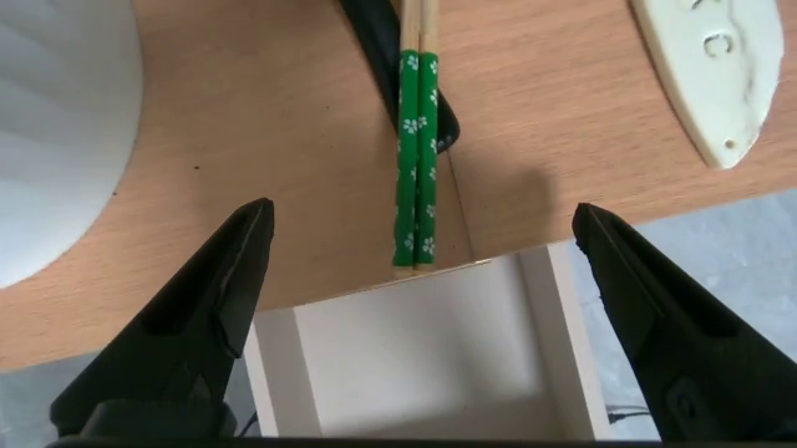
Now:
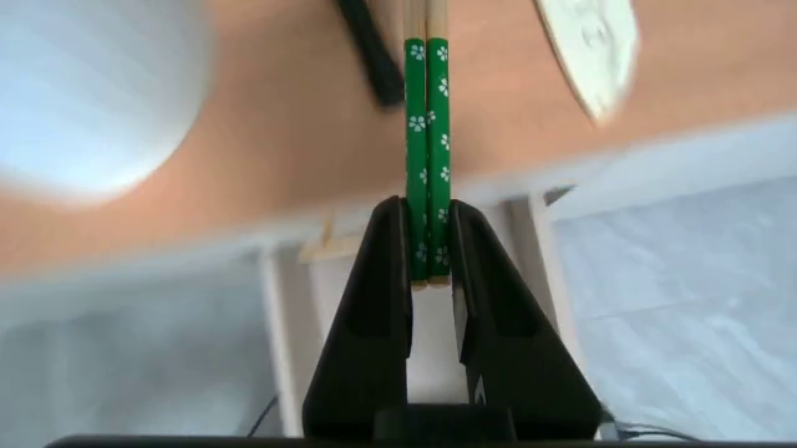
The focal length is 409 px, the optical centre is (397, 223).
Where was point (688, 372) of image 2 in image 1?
hidden
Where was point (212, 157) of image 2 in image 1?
[139, 237]
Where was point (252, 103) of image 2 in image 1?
[195, 151]
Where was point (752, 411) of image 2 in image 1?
hidden
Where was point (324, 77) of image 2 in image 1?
[306, 107]
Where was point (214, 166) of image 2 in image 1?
[144, 251]
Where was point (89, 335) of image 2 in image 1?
hidden
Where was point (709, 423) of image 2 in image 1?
hidden
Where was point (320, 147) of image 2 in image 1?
[309, 218]
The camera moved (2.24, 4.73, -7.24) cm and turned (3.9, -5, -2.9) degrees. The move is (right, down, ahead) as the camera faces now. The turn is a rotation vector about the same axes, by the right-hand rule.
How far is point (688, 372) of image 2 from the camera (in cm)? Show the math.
In image 1: hidden, so can't triangulate
Estimated depth ≈ 87.8 cm
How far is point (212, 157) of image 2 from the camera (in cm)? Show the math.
In image 1: (139, 237)
Lens distortion: small
Without the rotation = (139, 237) rotated by (-3.9, 5, 2.9) degrees = (185, 252)
Shift in y = 252 − 157 = 95 px
Pixels from centre = 252 − 223 = 29 px
Depth = (focal length × move down − pixels from centre × move ahead) / shift = (409 × 4.73 − 29 × (-7.24)) / 95 = (1934.57 − (-209.96)) / 95 = 2144.53 / 95 = 22.6 cm
